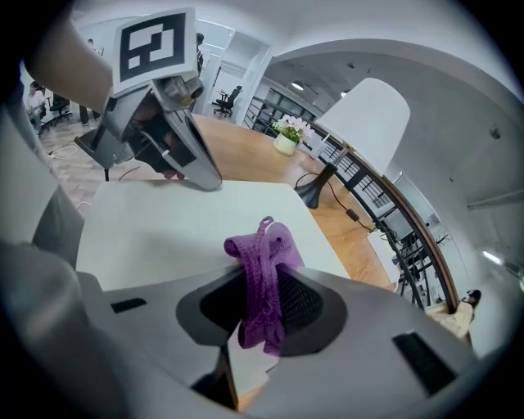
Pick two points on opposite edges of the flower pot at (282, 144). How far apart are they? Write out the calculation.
Physical span: about 11.1 cm
Edges: (275, 140), (294, 150)
Span in pixels = sqrt((294 - 275)^2 + (150 - 140)^2) = 21 px
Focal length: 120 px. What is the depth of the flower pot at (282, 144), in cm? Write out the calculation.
Distance from the camera = focal length * physical span / span in pixels = 120 * 11.1 / 21 = 63.4 cm
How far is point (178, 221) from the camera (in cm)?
11.7
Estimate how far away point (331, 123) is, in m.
0.225
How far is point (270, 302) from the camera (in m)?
0.086
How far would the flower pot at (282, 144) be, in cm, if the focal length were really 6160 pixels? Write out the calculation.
Distance from the camera = focal length * physical span / span in pixels = 6160 * 11.1 / 21 = 3256.0 cm
